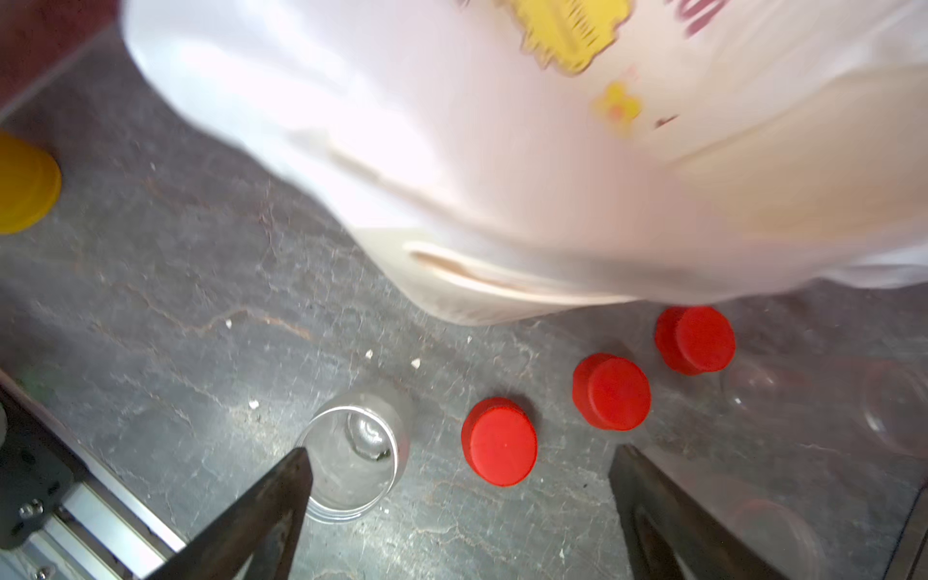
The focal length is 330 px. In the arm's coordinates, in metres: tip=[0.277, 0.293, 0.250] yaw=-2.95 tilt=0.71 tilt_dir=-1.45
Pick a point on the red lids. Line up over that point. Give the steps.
Red lids: pixel (499, 441)
Spot straight below the gripper: (444, 400)
Error right in the image ≈ 0.050 m
Error up in the image ≈ -0.031 m
Image right, in the arm's axes = (cos(yaw), sin(yaw)) = (cos(-2.95), sin(-2.95)) = (-0.982, -0.190)
Image up, in the arm's axes = (-sin(yaw), cos(yaw)) = (0.190, -0.982)
Move = error right × image right + error up × image up = 0.050 × (-0.982, -0.190) + (-0.031) × (0.190, -0.982) = (-0.055, 0.021) m
Target = tip + move = (0.277, 0.293) + (-0.055, 0.021) = (0.222, 0.314) m
Length of the move = √((-0.055)² + 0.021²) = 0.059 m
Lined up before moving (within 0.02 m)? 0.059 ≥ 0.02, so no
